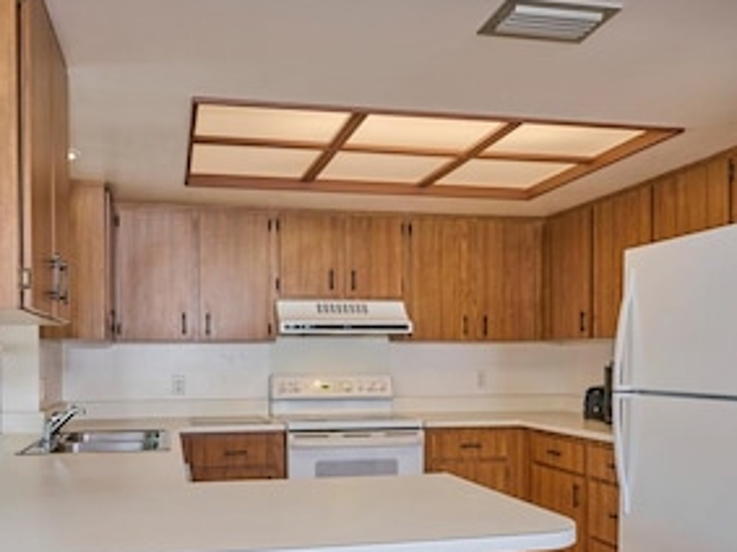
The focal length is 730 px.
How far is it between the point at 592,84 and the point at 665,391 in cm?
113

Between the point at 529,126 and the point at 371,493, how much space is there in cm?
191

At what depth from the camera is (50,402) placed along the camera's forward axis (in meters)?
3.67

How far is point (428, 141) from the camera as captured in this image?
11.0 feet

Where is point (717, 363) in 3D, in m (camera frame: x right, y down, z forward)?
(1.15, 0.31, 2.52)

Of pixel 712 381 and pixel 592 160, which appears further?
pixel 592 160

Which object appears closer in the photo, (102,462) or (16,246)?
(16,246)

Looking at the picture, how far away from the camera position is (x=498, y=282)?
4.85 metres

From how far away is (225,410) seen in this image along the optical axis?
4.51 meters

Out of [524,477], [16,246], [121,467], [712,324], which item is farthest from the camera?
[524,477]

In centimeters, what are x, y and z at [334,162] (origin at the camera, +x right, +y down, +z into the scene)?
(-18, -52, 362)

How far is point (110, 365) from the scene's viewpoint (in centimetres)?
436

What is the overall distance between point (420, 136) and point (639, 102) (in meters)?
0.90

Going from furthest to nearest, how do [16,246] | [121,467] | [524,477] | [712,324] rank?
1. [524,477]
2. [712,324]
3. [121,467]
4. [16,246]

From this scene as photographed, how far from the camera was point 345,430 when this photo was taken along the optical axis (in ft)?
13.3

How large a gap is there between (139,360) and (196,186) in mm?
1222

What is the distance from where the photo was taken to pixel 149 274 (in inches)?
167

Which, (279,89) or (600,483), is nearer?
(279,89)

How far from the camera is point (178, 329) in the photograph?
13.9 ft

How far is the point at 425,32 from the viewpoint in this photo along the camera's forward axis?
2.12 meters

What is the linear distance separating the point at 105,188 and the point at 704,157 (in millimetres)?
2892

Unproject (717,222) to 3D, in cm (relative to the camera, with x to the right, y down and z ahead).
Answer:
(150, -20, 337)

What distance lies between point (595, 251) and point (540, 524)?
10.4 ft
